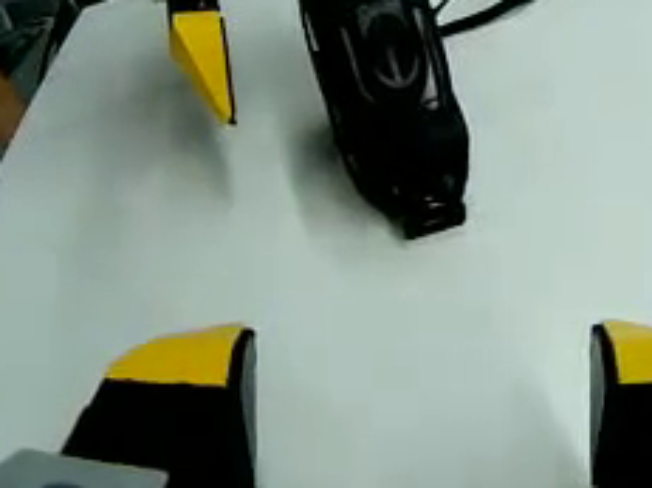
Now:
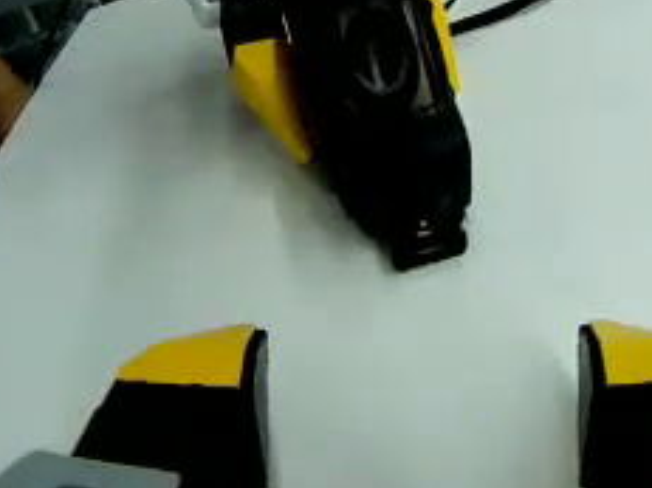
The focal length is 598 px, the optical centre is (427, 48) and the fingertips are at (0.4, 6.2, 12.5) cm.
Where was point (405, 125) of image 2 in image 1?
[416, 119]
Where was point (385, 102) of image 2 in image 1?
[399, 95]
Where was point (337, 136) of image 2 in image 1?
[353, 125]
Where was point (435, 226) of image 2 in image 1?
[441, 200]
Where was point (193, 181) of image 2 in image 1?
[205, 173]
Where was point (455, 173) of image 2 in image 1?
[456, 158]
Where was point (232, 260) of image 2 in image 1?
[239, 250]
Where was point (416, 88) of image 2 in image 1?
[425, 83]
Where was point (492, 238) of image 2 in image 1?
[491, 217]
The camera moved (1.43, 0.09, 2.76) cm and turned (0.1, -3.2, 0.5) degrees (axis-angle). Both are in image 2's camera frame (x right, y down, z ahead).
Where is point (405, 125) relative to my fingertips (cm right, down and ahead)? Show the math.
Same point in image 1: (416, 119)
Lens distortion: small
With the camera's turn undone = (416, 119) rotated by (-0.1, 3.2, -0.5) degrees = (450, 120)
Shift in x = 450 - 405 = 45 px
Pixels from centre = 450 - 427 = 23 px
Depth = (focal length × move right - pixels from centre × move ahead) / shift = (598 × 1.43 - 23 × 2.76) / 45 = (855.14 - 63.48) / 45 = 791.66 / 45 = 17.6 cm
Right of the camera = (x - centre x) × depth / focal length = (405 - 427) × 17.6 / 598 = -0.6 cm
Down from the camera = (y - centre y) × depth / focal length = (125 - 48) × 17.6 / 598 = 2.3 cm
From the fingertips = (right, down, depth) - fingertips = (-0.6, 2.3, 17.6) - (0.4, 6.2, 12.5) = (-1.0, -3.9, 5.1) cm
Between the fingers? no
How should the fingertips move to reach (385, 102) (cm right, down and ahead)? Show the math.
Same point in image 1: (399, 95)
Lens distortion: small
With the camera's turn undone = (399, 95) rotated by (-0.1, 3.2, -0.5) degrees = (433, 96)
Shift in x = 433 - 385 = 48 px
Pixels from centre = 433 - 427 = 6 px
Depth = (focal length × move right - pixels from centre × move ahead) / shift = (598 × 1.43 - 6 × 2.76) / 48 = (855.14 - 16.56) / 48 = 838.58 / 48 = 17.5 cm
Right of the camera = (x - centre x) × depth / focal length = (385 - 427) × 17.5 / 598 = -1.2 cm
Down from the camera = (y - centre y) × depth / focal length = (102 - 48) × 17.5 / 598 = 1.6 cm
From the fingertips = (right, down, depth) - fingertips = (-1.2, 1.6, 17.5) - (0.4, 6.2, 12.5) = (-1.6, -4.6, 5.0) cm
Between the fingers? no
